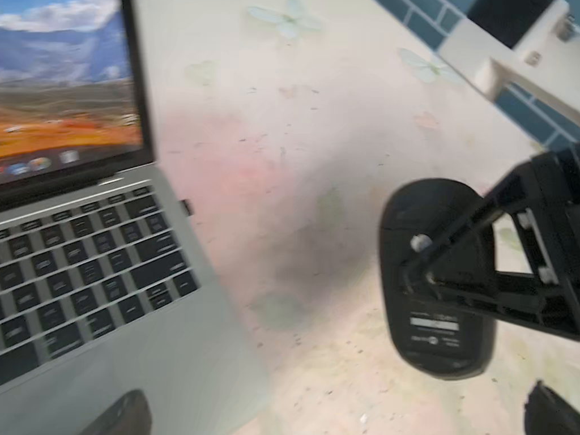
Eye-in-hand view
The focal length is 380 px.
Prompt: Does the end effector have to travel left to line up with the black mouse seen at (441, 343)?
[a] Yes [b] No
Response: [b]

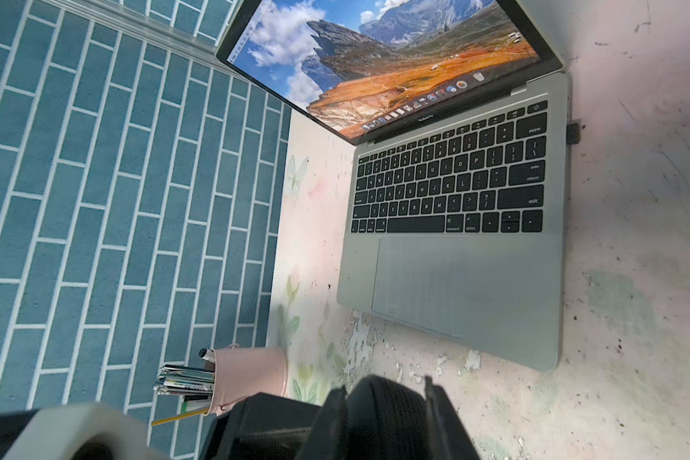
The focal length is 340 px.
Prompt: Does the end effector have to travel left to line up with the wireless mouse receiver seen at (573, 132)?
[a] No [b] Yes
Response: [a]

